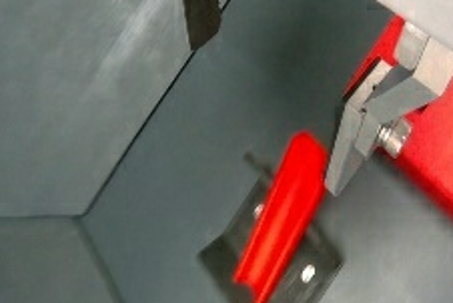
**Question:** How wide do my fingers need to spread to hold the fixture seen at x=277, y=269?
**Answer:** 4.7 cm

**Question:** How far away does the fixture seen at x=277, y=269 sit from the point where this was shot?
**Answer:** 30.1 cm

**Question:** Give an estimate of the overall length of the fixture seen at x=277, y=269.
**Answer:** 15.2 cm

